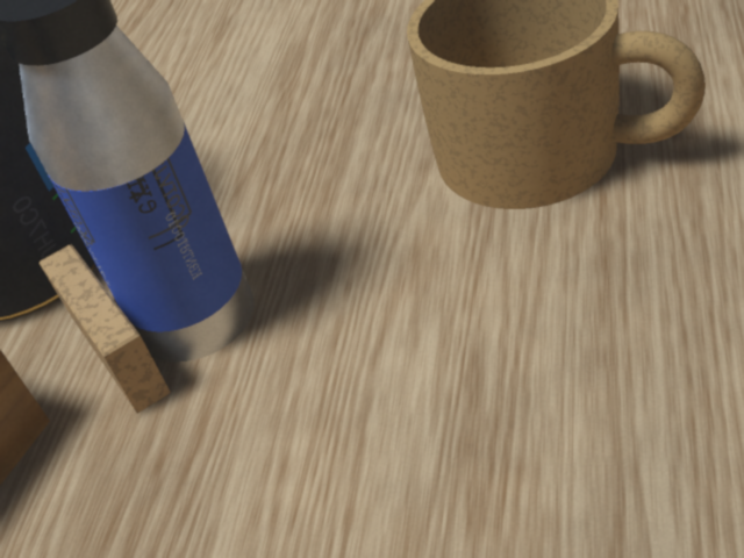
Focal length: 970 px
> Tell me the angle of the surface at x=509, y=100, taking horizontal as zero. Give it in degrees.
89
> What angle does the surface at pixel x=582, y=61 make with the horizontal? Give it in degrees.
90
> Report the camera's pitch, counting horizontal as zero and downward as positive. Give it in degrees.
43
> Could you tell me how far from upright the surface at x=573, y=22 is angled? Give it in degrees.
1
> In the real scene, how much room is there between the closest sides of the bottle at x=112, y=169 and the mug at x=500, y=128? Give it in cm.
8.0
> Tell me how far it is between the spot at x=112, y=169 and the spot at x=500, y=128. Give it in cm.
12.5
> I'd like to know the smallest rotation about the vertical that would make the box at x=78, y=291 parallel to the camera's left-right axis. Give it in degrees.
55
